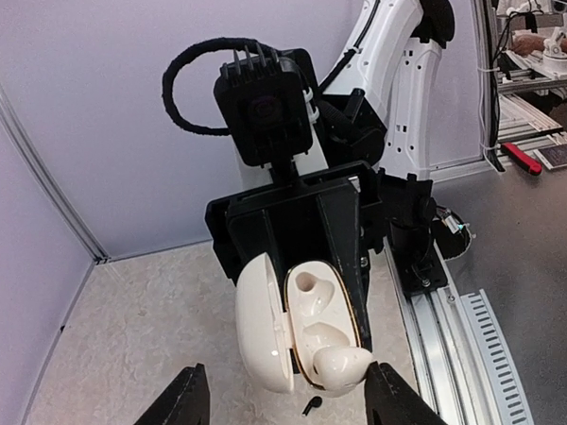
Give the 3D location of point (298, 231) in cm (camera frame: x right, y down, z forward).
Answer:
(0.8, 1.0, 17.4)

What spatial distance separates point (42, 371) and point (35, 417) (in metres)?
0.12

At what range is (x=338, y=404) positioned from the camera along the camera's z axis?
365mm

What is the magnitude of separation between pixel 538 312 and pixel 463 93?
435mm

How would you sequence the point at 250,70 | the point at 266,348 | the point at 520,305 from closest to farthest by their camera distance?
the point at 266,348 → the point at 250,70 → the point at 520,305

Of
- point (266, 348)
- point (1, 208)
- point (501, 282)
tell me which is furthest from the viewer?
point (1, 208)

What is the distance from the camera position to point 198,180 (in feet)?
2.35

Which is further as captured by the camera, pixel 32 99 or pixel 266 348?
pixel 32 99

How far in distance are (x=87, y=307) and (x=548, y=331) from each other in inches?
34.33

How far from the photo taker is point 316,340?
0.362 feet

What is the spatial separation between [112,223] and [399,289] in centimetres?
70.0

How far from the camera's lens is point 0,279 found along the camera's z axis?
51.8cm

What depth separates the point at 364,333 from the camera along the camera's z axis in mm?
121

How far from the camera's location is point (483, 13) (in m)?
0.45

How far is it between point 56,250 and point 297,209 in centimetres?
79.2

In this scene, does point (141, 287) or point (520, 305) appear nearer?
point (520, 305)

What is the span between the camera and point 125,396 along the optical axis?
0.45m

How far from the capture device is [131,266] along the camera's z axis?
2.384 feet

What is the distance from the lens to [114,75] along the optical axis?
1.859ft

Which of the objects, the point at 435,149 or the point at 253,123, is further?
the point at 435,149

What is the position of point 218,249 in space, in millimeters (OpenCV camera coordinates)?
(-37, 21, 189)

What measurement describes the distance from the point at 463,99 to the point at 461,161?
140 millimetres

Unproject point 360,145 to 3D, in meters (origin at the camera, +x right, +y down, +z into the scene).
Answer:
(0.067, -0.058, 0.282)
